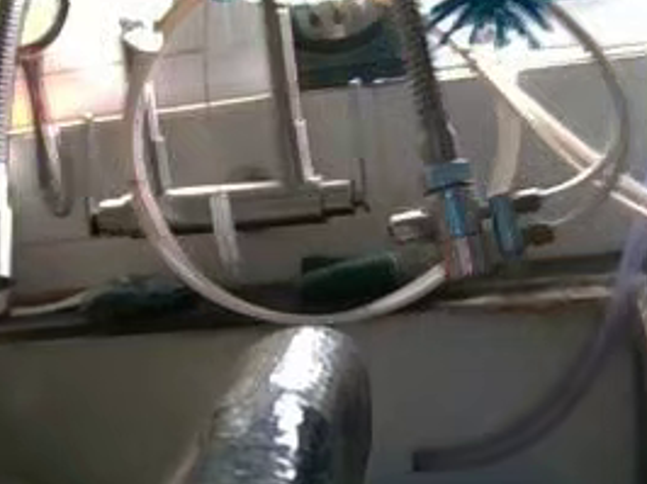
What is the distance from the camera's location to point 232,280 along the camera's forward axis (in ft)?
2.054

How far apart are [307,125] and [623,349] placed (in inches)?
9.21

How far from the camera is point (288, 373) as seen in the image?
0.266 ft

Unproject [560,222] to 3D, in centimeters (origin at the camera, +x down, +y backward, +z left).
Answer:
(-0.9, -42.8, -10.5)

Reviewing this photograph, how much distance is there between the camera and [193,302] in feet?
2.066

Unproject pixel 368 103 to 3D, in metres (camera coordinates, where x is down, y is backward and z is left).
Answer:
(-0.084, -0.596, -0.027)

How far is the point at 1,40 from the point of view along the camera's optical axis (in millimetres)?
476

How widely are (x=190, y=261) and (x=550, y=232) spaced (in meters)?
0.277

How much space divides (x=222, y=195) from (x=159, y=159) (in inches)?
2.62

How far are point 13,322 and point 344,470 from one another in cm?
63.1

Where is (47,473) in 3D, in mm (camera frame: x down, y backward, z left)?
(158, -654, 190)

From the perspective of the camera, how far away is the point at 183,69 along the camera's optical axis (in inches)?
26.65

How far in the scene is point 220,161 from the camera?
0.660m

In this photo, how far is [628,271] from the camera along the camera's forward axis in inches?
21.11

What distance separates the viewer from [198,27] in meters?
0.678

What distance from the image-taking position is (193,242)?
62.6 cm

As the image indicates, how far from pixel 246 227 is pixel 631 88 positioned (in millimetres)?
249
